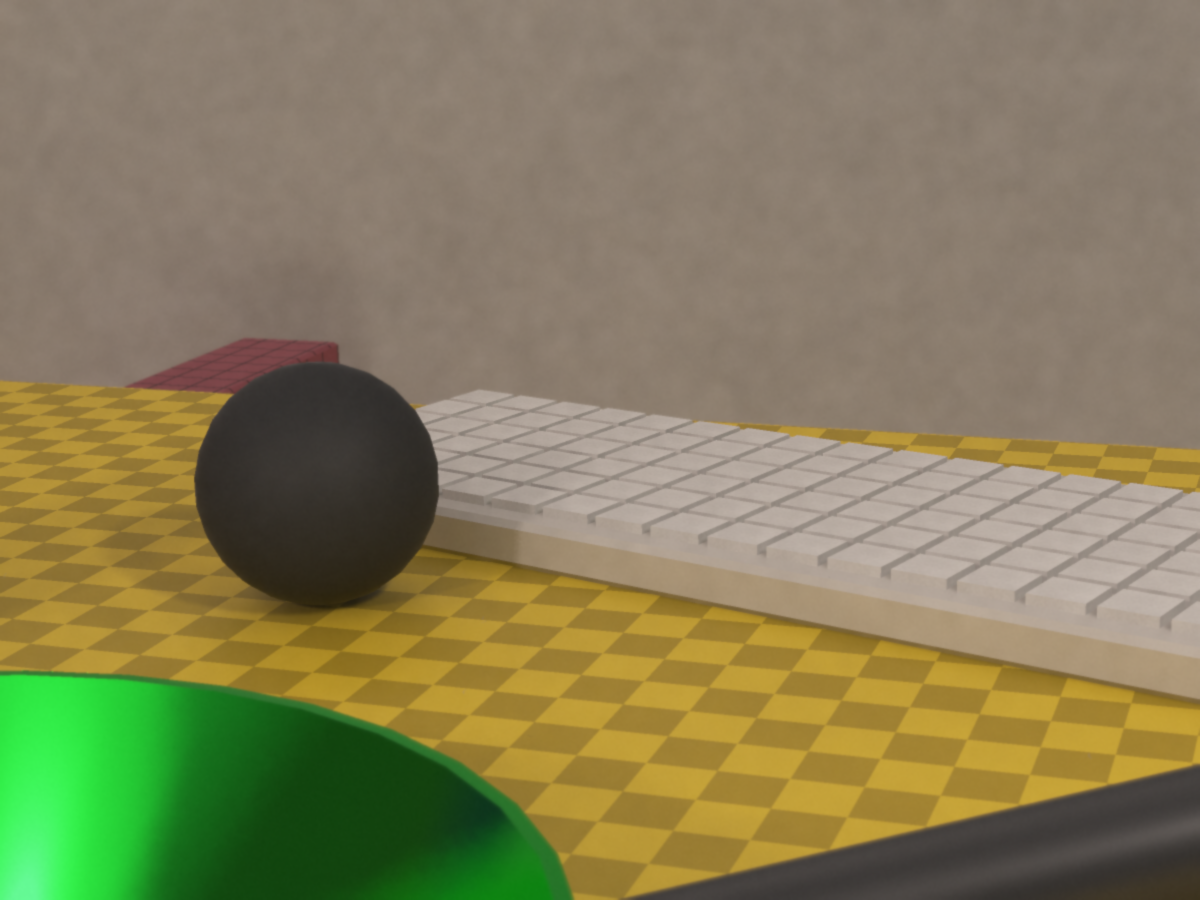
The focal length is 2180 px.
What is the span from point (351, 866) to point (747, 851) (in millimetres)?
96

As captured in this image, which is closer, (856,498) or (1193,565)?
(1193,565)

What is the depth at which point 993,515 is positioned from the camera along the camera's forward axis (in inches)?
24.07

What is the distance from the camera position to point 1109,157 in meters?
2.69

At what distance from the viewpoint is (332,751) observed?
1.285 ft

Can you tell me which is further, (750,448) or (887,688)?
(750,448)

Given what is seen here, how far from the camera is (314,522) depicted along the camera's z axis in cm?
56.7

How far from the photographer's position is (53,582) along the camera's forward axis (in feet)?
2.06

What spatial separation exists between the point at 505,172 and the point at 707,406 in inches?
15.30

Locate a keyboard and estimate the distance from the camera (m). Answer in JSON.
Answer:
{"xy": [832, 535], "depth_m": 0.597}

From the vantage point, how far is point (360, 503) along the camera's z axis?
22.41 inches

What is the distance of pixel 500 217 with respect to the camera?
8.797 ft

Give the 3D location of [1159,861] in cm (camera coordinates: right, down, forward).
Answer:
(8.0, 5.9, 31.0)

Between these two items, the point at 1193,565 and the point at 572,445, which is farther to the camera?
the point at 572,445

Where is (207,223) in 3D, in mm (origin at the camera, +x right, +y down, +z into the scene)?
(-481, -278, 2671)

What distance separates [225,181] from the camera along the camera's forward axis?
8.724ft

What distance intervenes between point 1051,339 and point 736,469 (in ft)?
7.04
